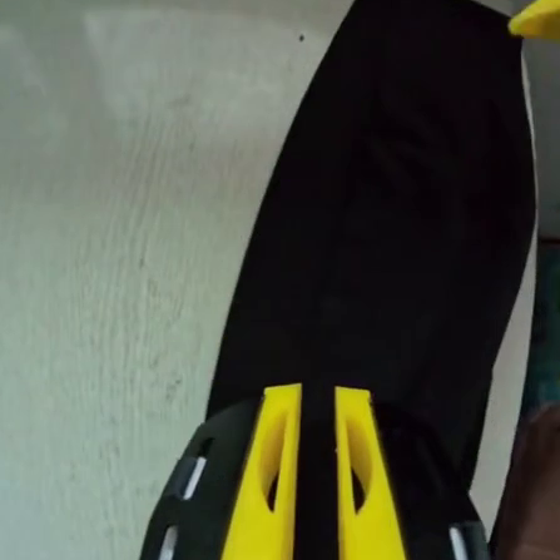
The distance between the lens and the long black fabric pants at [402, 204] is 26.4 cm.
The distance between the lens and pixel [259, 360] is 22.2 cm.
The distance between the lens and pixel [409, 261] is 25.4 cm.
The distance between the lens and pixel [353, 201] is 25.6 cm.
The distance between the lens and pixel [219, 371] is 21.8 cm.
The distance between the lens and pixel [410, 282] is 25.0 cm.
